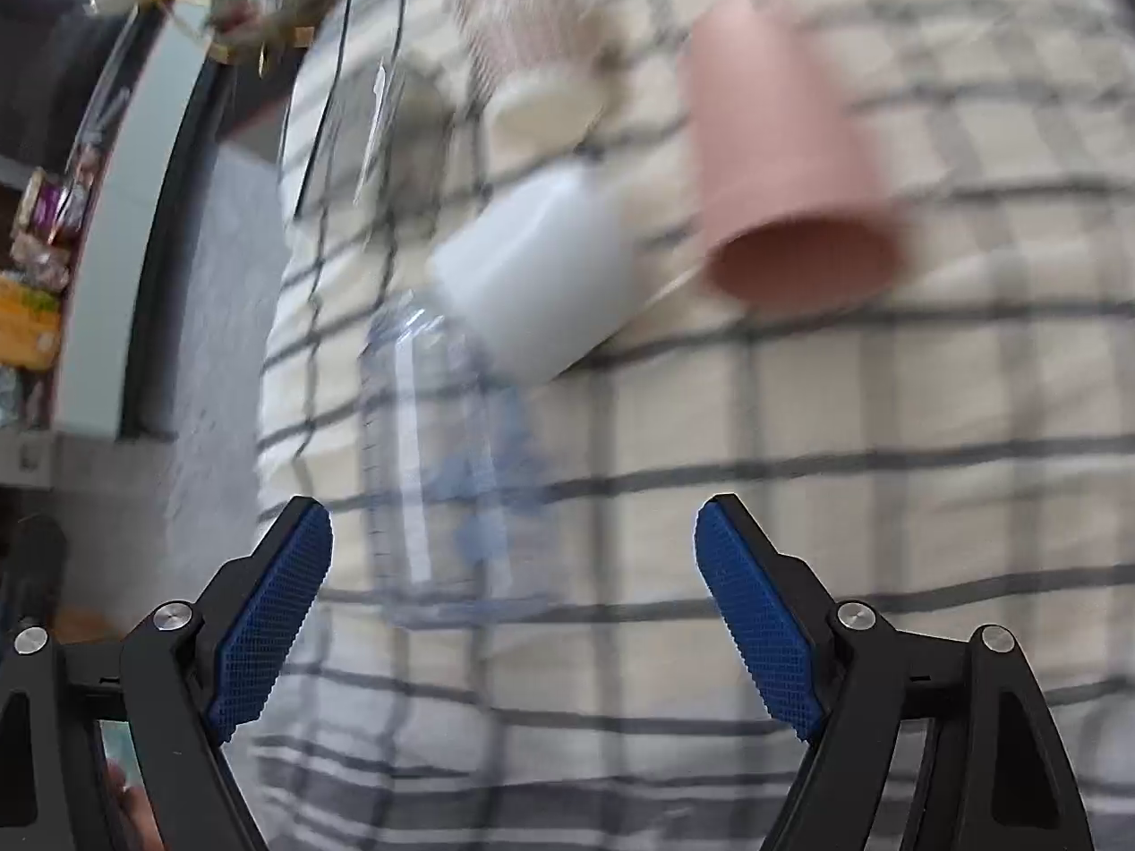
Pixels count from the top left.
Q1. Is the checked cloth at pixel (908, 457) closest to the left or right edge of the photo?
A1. right

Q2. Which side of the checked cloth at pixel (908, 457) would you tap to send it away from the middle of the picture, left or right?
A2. left

